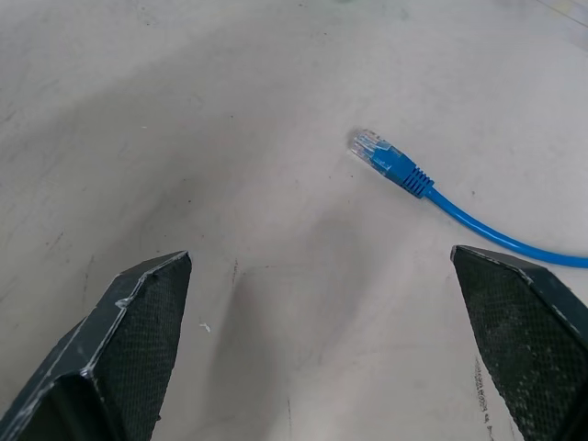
What's the depth to the surface at (305,89)? Give it in m. Leave out the unit.
0.176
the surface at (536,283) further from lens than the surface at (33,298)
Answer yes or no.
No.
Compute the depth of the surface at (404,237) in camera coordinates. Give it in m. Leave out the unit.
0.148
What's the distance from my viewpoint to the surface at (171,56)? Give it in m. Leave out the unit.
0.171
is the camera less than 0.4 m away from the surface at (42,50)
Answer yes or no.
Yes.
